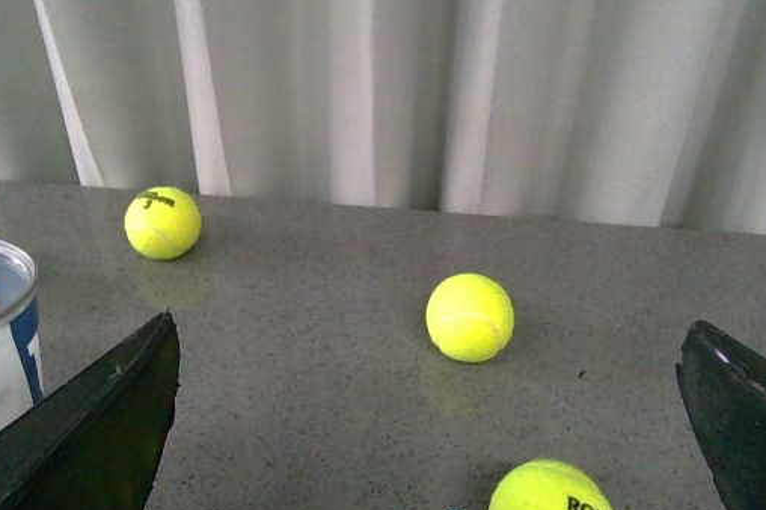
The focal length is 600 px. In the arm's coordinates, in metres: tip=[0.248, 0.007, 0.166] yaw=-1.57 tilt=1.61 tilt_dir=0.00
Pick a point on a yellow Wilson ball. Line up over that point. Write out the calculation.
Yellow Wilson ball: at (548, 509)
Where the gripper would land: below the image
Gap right in the image ≈ 0.077 m
Gap up in the image ≈ 0.113 m
Image right, in the arm's axes = (cos(yaw), sin(yaw)) = (cos(-1.57), sin(-1.57)) = (0.001, -1.000)
Image up, in the arm's axes = (-sin(yaw), cos(yaw)) = (1.000, 0.001)
Move = gap right · image right + gap up · image up = 0.077 · (0.001, -1.000) + 0.113 · (1.000, 0.001) = (0.113, -0.077) m
New position = tip + move = (0.248, 0.007) + (0.113, -0.077) = (0.361, -0.070) m
Distance to move = √(0.113² + (-0.077)²) = 0.137 m
Lined up to begin with (within 0.02 m)? 0.137 ≥ 0.02, so no
